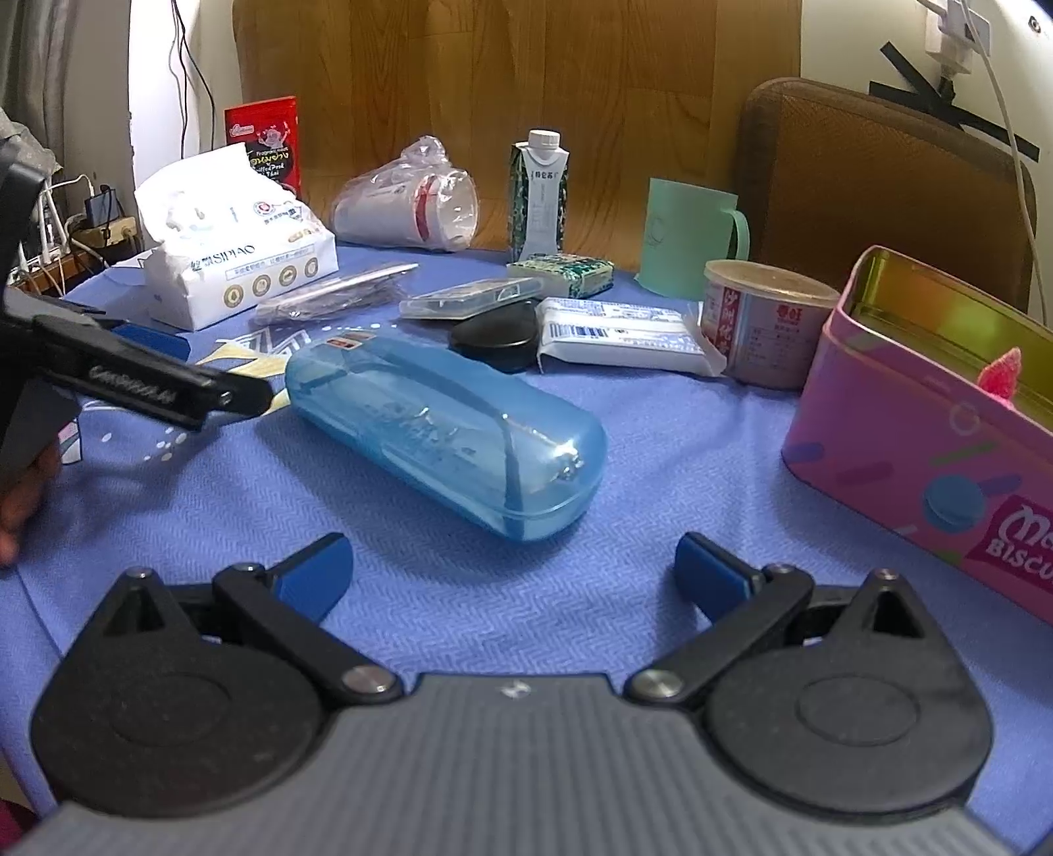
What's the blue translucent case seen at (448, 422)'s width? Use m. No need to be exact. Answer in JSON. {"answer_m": 0.05}
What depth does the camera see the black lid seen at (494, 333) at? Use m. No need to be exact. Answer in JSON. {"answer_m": 0.25}
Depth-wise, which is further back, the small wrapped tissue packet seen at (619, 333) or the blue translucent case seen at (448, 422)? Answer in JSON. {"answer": "small wrapped tissue packet"}
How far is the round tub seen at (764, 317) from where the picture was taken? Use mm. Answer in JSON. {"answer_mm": 218}
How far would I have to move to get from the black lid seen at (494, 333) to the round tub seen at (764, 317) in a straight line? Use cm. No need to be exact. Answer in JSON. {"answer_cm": 14}
